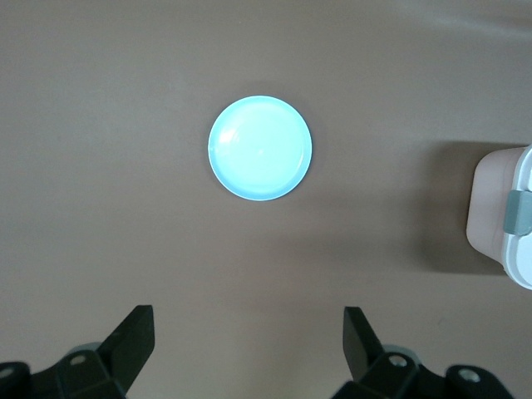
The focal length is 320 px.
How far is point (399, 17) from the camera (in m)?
0.57
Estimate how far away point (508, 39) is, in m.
0.58
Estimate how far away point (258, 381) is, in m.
0.66
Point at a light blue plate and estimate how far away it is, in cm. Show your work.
Pixel: (260, 147)
Endpoints: (208, 148), (312, 148)
Size in the image = 312 - 208 = 104 px
Real size ≈ 18.7 cm
Distance = focal length * real size / size in the image = 320 * 18.7 / 104 = 57.5 cm
